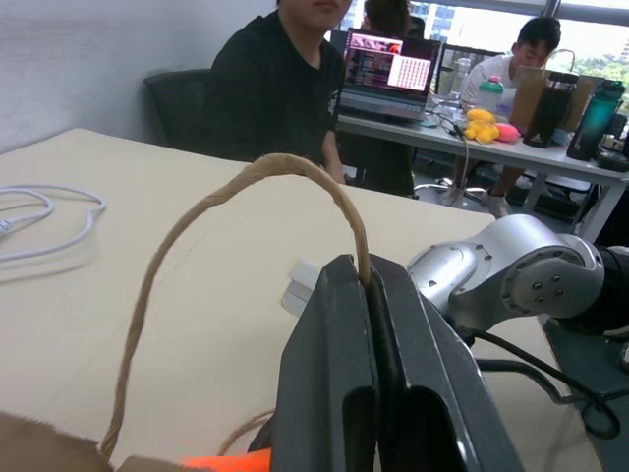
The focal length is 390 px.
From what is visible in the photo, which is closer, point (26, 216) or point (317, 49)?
point (26, 216)

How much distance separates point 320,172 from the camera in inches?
3.60

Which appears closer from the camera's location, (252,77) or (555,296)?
(555,296)

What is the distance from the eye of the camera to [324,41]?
0.95 metres

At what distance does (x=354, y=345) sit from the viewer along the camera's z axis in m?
0.06

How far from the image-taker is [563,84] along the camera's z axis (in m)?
1.07

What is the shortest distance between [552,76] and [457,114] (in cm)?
29.8

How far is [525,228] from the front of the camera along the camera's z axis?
9.98 inches

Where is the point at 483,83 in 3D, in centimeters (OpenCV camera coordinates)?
(54.4, -50.5, 125.1)

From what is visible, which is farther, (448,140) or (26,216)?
(448,140)

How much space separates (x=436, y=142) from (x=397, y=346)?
112.1cm

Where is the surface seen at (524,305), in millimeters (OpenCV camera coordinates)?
(136, 44, 251)

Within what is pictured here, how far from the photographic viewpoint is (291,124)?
0.95 m

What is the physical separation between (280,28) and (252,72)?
12.2 centimetres

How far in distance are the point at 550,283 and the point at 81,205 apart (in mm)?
573

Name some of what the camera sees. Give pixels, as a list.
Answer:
- twisted paper handle [232, 186]

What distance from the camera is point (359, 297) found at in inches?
2.91

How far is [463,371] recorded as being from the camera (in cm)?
6.2
